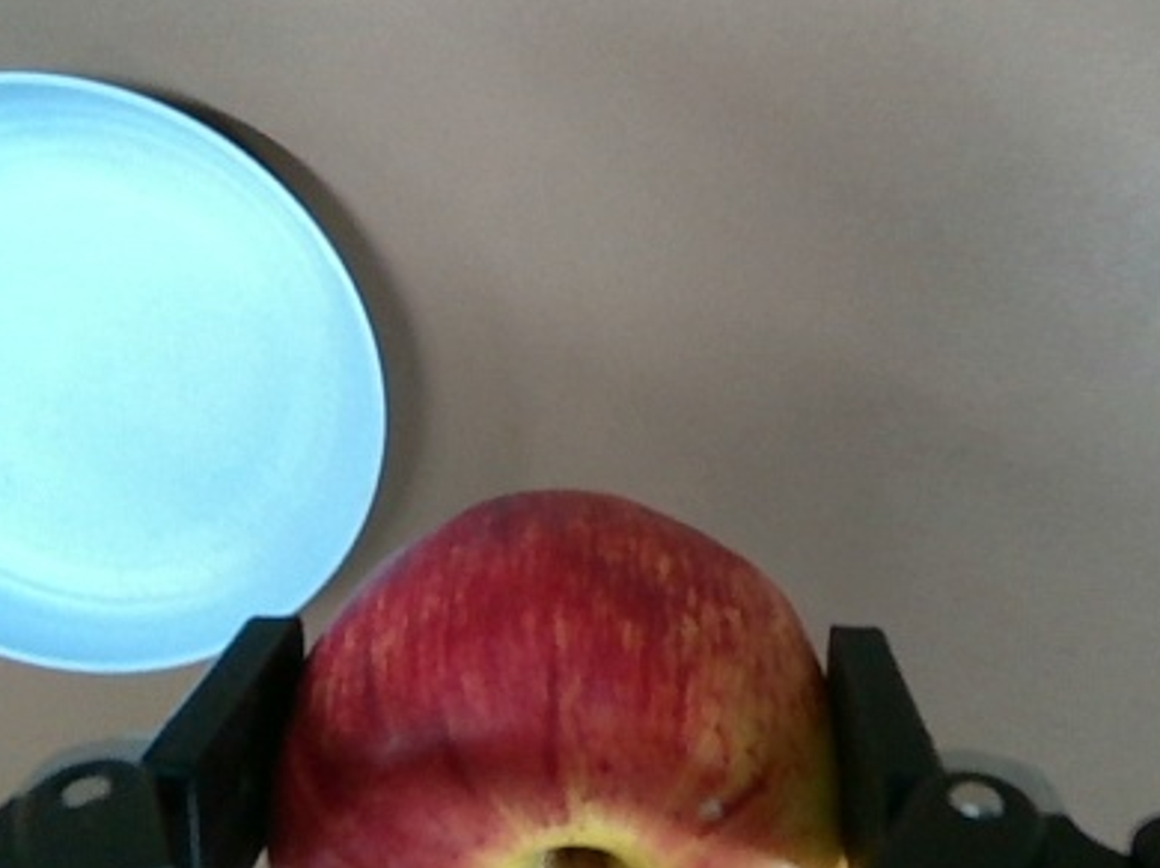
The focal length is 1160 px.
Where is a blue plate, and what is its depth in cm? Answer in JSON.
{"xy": [63, 370], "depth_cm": 37.4}
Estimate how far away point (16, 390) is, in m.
0.376
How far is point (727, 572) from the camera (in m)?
0.137
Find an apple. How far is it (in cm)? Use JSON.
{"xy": [557, 762], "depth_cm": 11.7}
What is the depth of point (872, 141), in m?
0.356
